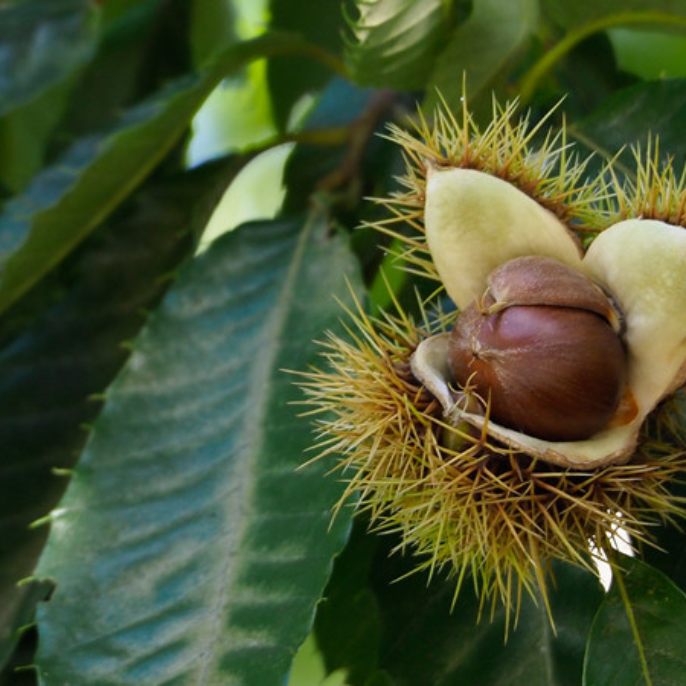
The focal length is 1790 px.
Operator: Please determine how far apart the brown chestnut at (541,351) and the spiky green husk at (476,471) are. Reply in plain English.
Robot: 2.1 centimeters or so.
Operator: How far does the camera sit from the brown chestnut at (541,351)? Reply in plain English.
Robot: About 27.8 centimeters from the camera.
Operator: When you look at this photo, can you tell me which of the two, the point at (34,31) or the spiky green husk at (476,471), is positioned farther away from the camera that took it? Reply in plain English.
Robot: The point at (34,31) is the farther one.
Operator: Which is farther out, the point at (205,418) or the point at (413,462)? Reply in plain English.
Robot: The point at (205,418) lies farther out.
